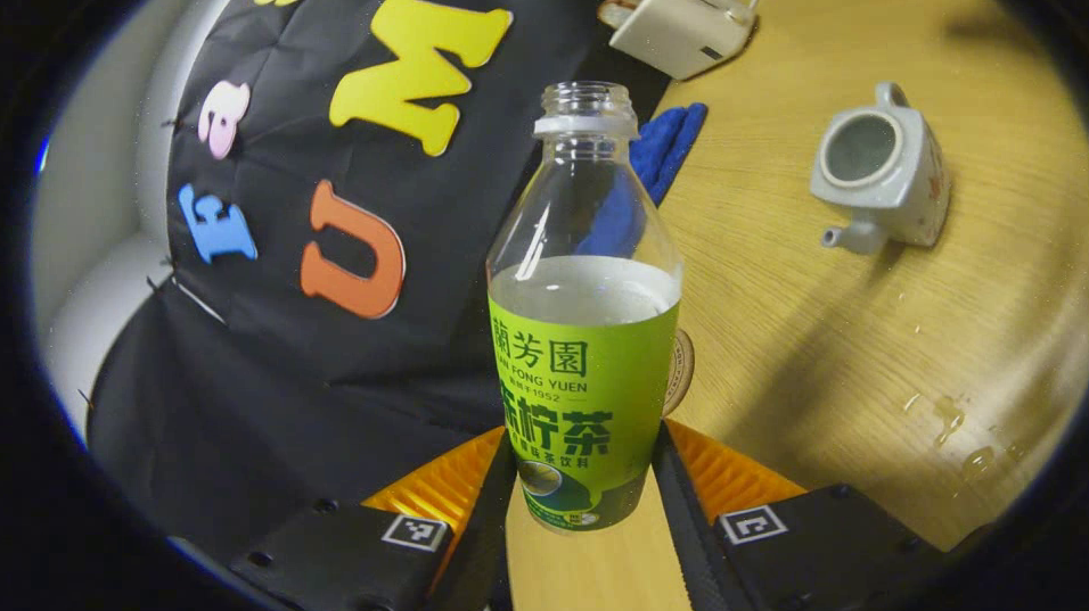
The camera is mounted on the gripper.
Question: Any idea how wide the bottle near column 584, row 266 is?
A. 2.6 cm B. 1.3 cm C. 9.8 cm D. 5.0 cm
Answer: D

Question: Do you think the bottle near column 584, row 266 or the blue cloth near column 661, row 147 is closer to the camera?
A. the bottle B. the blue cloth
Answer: A

